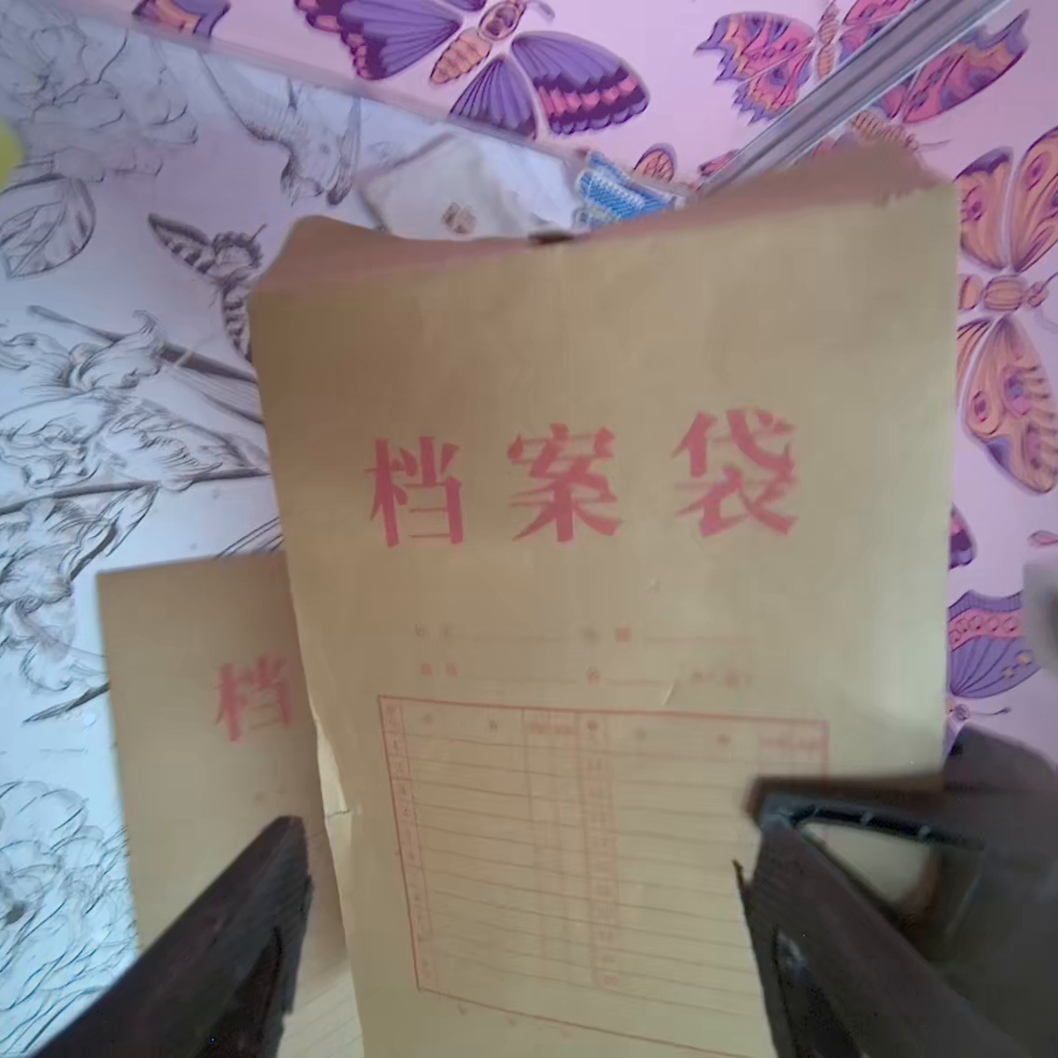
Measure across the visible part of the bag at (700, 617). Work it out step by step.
Real size ≈ 18.7 cm
Edge pixels: (307, 669), (944, 586)
Size in pixels = sqrt((944 - 307)^2 + (669 - 586)^2) = 642 px
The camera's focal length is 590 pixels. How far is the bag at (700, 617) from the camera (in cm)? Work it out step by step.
Distance = focal length * real size / size in pixels = 590 * 18.7 / 642 = 17.2 cm
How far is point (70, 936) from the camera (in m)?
0.265
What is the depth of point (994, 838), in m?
0.173
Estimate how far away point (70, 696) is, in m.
0.281
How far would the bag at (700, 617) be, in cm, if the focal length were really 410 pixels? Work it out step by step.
Distance = focal length * real size / size in pixels = 410 * 18.7 / 642 = 11.9 cm
